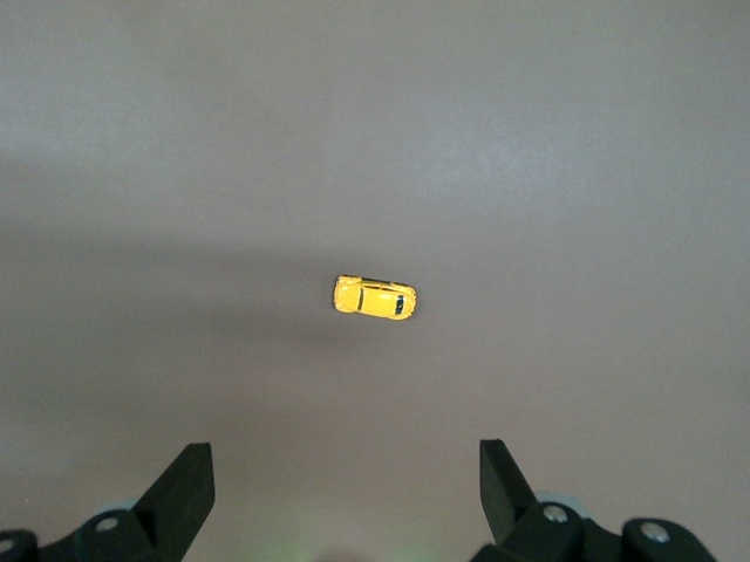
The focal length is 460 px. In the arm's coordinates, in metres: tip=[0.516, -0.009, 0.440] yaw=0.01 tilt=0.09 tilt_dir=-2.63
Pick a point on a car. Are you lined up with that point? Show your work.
Car: pixel (373, 299)
Where the gripper would land: (394, 273)
Error right in the image ~ -0.024 m
Error up in the image ~ -0.026 m
Image right, in the arm's axes = (cos(yaw), sin(yaw)) = (cos(0.01), sin(0.01)) = (1.000, 0.010)
Image up, in the arm's axes = (-sin(yaw), cos(yaw)) = (-0.010, 1.000)
Move = error right * image right + error up * image up = -0.024 * (1.000, 0.010) + (-0.026) * (-0.010, 1.000) = (-0.024, -0.026) m
Goal = tip + move = (0.516, -0.009) + (-0.024, -0.026) = (0.492, -0.035) m
Distance to move = sqrt((-0.024)**2 + (-0.026)**2) = 0.035 m
Lined up (within 0.02 m)? 0.035 >= 0.02, so no
